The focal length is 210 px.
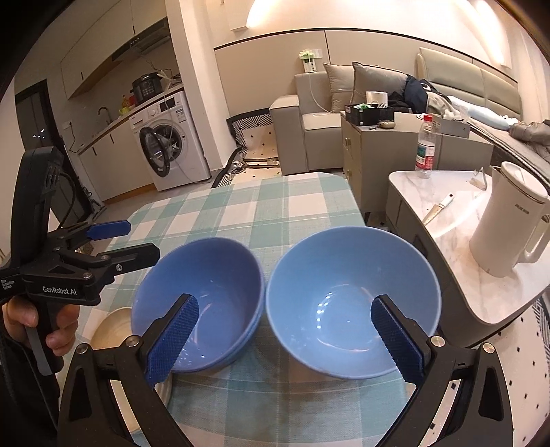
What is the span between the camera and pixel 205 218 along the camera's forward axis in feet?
1.516

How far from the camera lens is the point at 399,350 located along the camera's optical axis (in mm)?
71

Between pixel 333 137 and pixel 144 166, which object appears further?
pixel 144 166

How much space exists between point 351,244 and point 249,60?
203.5 centimetres

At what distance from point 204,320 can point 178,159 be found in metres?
1.709

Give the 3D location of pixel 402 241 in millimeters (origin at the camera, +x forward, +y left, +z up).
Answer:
(205, -128, -4)

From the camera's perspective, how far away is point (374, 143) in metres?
0.658

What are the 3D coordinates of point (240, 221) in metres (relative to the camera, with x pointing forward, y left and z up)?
(0.429, 0.093, 0.034)

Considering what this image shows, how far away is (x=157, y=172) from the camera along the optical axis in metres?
1.521

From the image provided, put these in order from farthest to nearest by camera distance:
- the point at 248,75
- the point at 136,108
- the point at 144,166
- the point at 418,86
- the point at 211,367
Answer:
the point at 144,166
the point at 248,75
the point at 136,108
the point at 418,86
the point at 211,367

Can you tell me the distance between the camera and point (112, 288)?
0.340 metres

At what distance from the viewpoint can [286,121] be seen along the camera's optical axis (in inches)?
45.66

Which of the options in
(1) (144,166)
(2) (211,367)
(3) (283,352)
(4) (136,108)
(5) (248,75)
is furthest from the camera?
(1) (144,166)

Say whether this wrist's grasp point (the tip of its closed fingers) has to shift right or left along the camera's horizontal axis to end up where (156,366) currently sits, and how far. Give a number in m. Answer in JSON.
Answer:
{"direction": "left", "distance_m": 0.051}

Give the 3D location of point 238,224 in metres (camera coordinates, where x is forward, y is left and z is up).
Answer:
(0.423, 0.096, 0.028)

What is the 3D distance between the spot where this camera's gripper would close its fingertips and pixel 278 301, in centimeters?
7.2

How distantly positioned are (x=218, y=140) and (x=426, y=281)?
1.769 meters

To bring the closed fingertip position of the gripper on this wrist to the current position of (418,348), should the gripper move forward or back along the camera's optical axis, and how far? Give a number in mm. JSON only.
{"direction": "back", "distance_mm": 70}

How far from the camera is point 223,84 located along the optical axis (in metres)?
1.557

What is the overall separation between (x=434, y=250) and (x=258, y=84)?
6.418ft

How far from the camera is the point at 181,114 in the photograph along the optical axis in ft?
4.191

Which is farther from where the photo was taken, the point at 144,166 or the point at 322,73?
the point at 144,166

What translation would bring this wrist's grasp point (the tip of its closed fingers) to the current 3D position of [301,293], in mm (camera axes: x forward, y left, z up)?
(100, -17, -25)

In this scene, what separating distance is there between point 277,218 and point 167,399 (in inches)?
14.45

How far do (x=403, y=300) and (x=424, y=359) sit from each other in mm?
162

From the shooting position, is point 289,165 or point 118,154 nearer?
point 289,165

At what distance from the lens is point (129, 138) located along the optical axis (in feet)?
4.710
